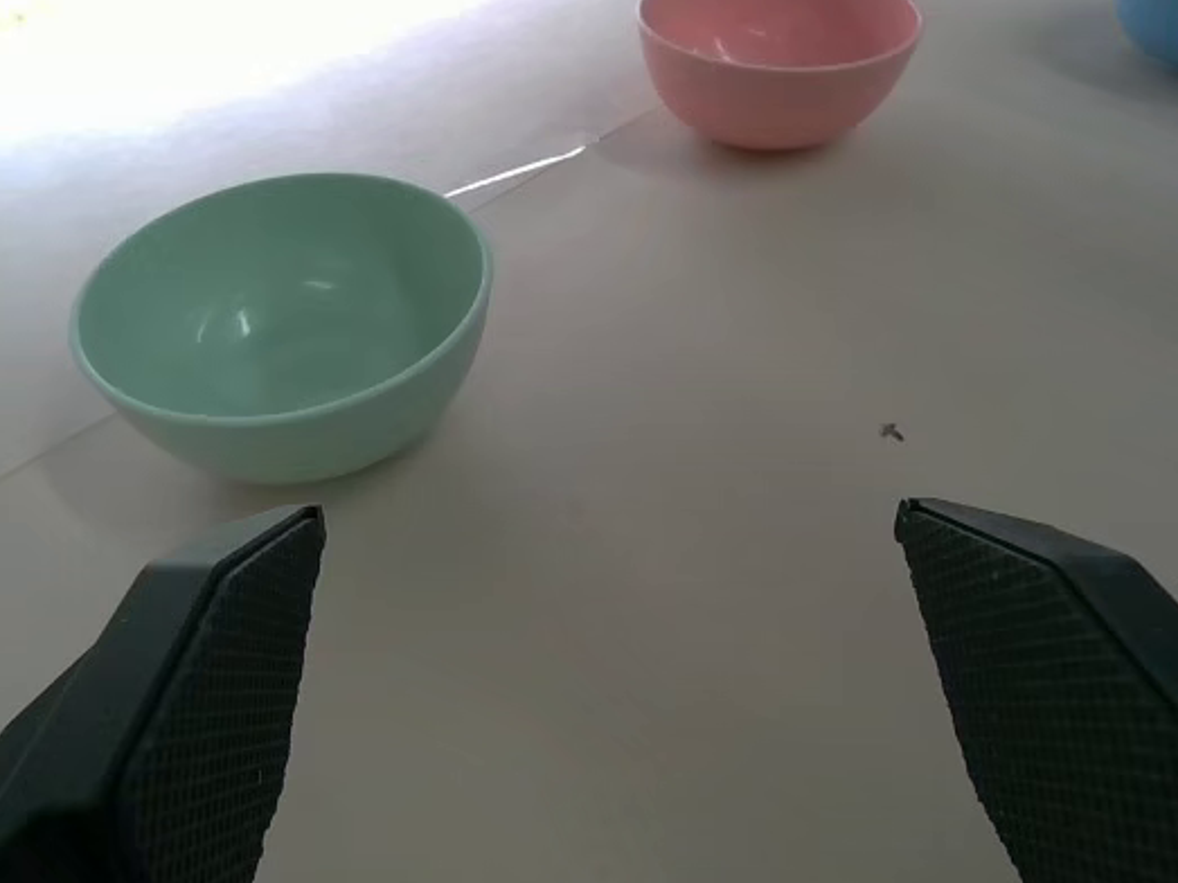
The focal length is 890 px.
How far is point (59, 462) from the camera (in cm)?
29.9
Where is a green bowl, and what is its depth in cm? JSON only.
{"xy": [284, 327], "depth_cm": 31.9}
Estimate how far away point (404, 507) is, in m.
0.276
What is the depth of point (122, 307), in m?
0.293
